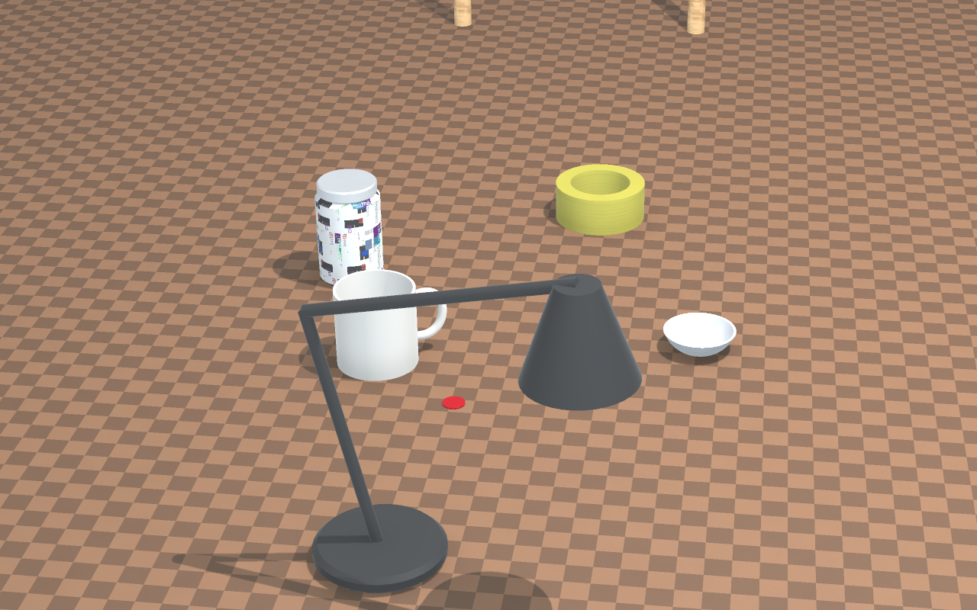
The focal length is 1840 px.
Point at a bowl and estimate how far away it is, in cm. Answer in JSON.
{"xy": [699, 333], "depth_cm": 207.2}
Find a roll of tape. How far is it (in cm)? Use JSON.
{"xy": [600, 199], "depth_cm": 229.0}
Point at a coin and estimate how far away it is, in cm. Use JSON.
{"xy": [453, 402], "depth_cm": 195.5}
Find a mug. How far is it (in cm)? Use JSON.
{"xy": [379, 332], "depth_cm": 197.4}
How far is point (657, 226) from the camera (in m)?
2.330
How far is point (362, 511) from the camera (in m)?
1.695
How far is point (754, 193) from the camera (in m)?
2.412
